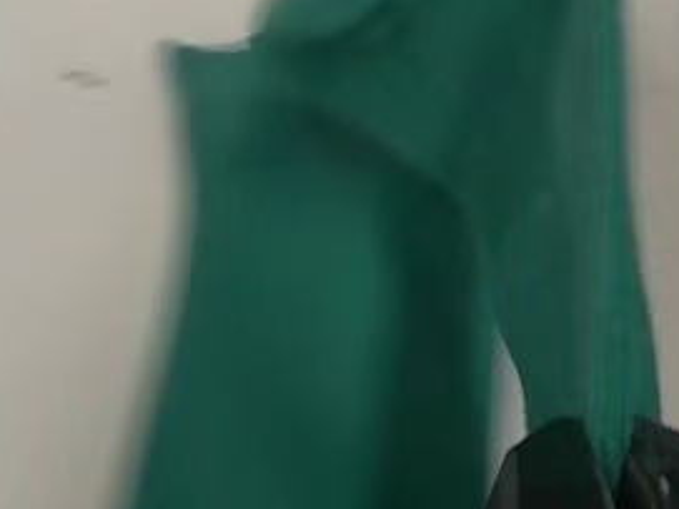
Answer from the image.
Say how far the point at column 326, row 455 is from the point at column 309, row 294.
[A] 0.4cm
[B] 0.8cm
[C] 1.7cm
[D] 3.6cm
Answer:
[D] 3.6cm
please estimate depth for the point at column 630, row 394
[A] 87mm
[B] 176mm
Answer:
[A] 87mm
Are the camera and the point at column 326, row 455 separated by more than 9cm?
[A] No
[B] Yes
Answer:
[B] Yes
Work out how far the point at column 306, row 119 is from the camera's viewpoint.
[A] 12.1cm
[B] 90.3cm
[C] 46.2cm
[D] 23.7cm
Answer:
[D] 23.7cm
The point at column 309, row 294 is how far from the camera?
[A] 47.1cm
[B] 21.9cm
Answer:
[B] 21.9cm
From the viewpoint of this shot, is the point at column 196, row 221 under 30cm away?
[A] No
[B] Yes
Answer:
[B] Yes
